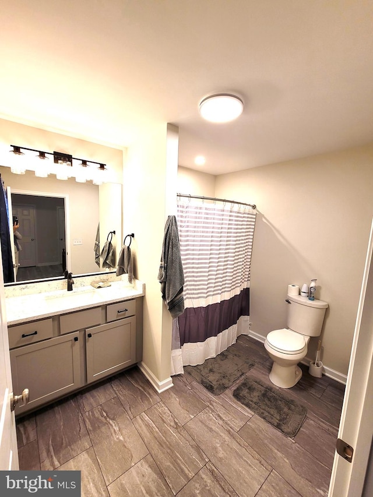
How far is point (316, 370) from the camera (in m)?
2.266
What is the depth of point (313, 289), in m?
2.293
